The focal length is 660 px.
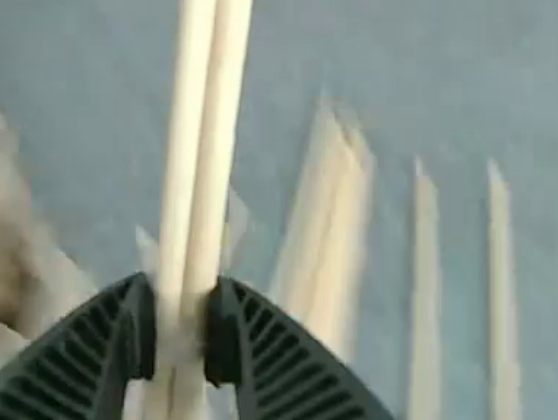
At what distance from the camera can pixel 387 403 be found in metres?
0.31

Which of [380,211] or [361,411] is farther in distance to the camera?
[380,211]

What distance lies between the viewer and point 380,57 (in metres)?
0.38

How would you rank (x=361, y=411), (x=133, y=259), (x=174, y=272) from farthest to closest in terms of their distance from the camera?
(x=133, y=259), (x=174, y=272), (x=361, y=411)

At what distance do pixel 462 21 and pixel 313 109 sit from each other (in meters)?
0.11

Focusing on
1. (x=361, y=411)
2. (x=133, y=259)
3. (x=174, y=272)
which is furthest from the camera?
(x=133, y=259)

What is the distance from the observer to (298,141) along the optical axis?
35.7cm

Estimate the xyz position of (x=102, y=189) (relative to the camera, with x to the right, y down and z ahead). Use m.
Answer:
(-0.092, -0.011, 0.340)

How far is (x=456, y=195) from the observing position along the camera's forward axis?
350mm

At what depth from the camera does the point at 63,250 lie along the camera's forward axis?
0.33 meters

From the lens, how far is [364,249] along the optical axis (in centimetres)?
33.6

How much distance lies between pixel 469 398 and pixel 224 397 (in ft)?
0.36

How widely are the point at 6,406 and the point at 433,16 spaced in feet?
1.17

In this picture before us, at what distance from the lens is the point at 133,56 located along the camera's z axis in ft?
1.22

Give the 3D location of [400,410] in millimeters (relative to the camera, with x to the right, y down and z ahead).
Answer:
(54, 90, 309)

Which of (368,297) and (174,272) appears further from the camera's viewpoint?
(368,297)

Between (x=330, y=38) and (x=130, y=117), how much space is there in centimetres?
12.5

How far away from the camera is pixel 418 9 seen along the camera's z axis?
1.291 ft

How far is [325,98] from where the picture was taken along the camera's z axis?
367 millimetres

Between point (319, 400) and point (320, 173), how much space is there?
258mm

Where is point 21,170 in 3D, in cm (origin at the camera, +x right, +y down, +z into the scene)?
(-13.8, -2.1, 34.2)

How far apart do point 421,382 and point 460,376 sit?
19 millimetres

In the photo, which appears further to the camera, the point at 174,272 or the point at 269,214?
the point at 269,214
